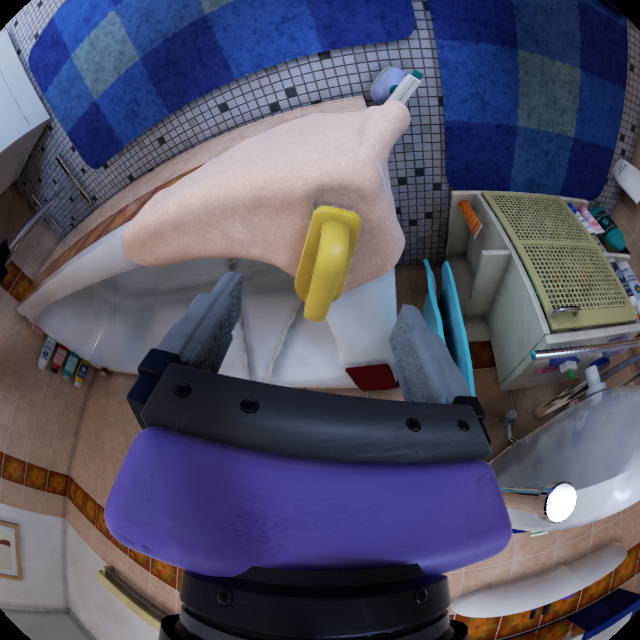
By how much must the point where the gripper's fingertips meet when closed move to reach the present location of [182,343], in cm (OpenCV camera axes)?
(-4.9, 1.5, -7.0)

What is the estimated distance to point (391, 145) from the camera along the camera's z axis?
22.9 centimetres

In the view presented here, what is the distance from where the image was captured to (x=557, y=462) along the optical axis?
0.654 feet

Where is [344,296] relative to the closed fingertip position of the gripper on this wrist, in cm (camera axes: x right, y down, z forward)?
(3.8, -3.0, 25.1)

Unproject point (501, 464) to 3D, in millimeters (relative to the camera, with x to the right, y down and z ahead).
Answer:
(344, 274, 354)

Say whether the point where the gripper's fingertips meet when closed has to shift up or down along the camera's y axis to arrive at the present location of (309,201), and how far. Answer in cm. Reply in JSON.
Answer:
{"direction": "up", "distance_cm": 12.0}

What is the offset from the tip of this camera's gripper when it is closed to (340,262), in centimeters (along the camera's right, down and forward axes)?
(1.7, -4.4, 7.0)

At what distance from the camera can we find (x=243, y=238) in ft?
1.02

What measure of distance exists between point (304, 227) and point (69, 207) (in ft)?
4.56

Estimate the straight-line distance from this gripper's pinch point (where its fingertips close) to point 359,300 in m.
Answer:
0.27

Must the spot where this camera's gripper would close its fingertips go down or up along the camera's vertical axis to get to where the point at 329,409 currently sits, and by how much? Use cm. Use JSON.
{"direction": "down", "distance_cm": 3.0}

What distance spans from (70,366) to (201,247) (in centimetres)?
147.0

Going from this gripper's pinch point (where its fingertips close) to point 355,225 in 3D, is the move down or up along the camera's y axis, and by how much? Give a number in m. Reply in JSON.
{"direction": "up", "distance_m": 0.084}

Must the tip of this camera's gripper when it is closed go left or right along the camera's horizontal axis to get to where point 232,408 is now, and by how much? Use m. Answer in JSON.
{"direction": "left", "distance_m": 0.021}

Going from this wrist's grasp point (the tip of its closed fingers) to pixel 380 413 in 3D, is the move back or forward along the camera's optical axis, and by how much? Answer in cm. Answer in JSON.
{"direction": "back", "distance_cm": 8.8}

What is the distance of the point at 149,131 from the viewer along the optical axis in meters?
0.56

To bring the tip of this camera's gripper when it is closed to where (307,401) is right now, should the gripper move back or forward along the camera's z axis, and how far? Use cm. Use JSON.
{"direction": "back", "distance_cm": 8.9}

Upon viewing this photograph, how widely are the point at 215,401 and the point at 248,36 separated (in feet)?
2.58

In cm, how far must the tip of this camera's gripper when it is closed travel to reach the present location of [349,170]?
15.9

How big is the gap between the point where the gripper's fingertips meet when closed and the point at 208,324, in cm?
7.3
